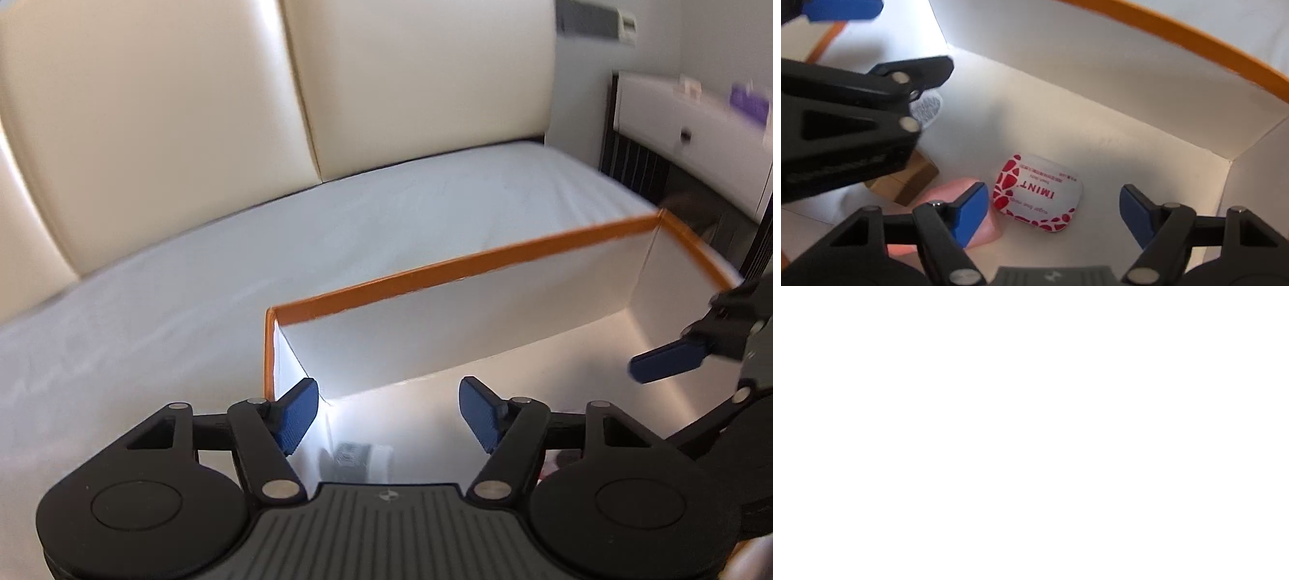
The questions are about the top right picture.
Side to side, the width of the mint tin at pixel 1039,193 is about 6 cm.
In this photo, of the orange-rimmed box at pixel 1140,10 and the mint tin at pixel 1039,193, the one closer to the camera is the orange-rimmed box.
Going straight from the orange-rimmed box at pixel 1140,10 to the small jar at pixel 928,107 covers 19 cm.
